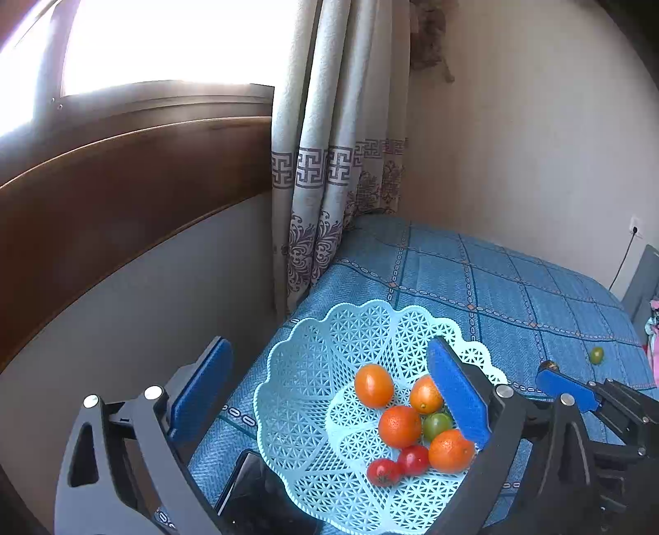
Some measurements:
- Would you say the dark brown wooden sill at pixel [136, 123] is behind the spot at pixel [369, 284], depth-wise, from the camera's view?
A) No B) Yes
- A)
- Determine the distance from the dark brown wooden sill at pixel [136, 123] to the spot at pixel [183, 276].
A) 11.8 cm B) 20.3 cm C) 6.9 cm
- B)
- How far is the spot at pixel [369, 284] from the spot at pixel [397, 235]?
A) 41.2 cm B) 88.3 cm C) 19.2 cm D) 189.1 cm
- C)
- what is distance of the spot at pixel [171, 152] to the camera
A) 19.0 cm B) 88.9 cm C) 191.9 cm D) 41.1 cm
- A)
- Measure the straight-line distance from the spot at pixel [177, 236] to the spot at pixel [295, 331].
A) 34.4 cm B) 75.2 cm C) 15.7 cm D) 164.4 cm
- C)
- closer one? the spot at pixel [397, 235] / the spot at pixel [435, 171]
A) the spot at pixel [435, 171] B) the spot at pixel [397, 235]
- B)
